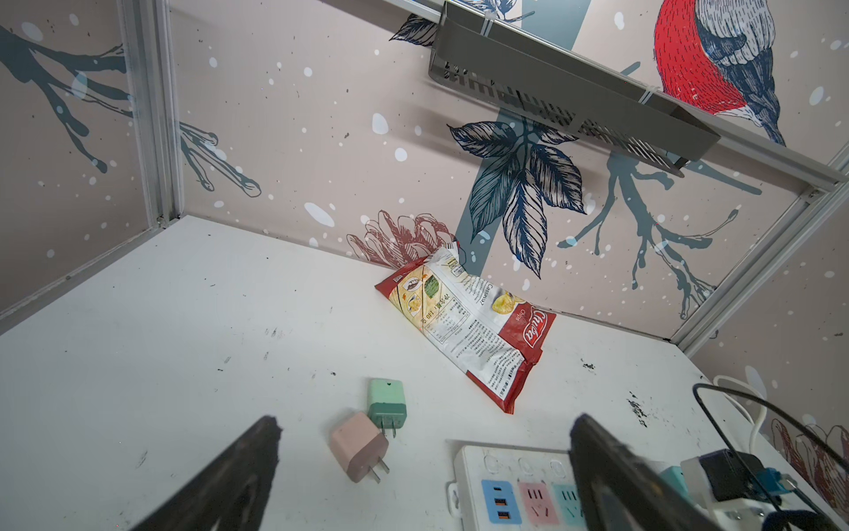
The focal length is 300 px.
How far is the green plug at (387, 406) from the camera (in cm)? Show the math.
True size ~ 4.4 cm
Edge pixels: (367, 406), (406, 407)
Size in the image = sqrt((406 - 367)**2 + (407 - 406)**2) = 39 px
Depth = focal length * true size / size in the image = 300 * 4.4 / 39 = 33.8 cm
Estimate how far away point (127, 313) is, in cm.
35.6
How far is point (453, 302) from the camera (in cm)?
49.5
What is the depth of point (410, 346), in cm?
45.6
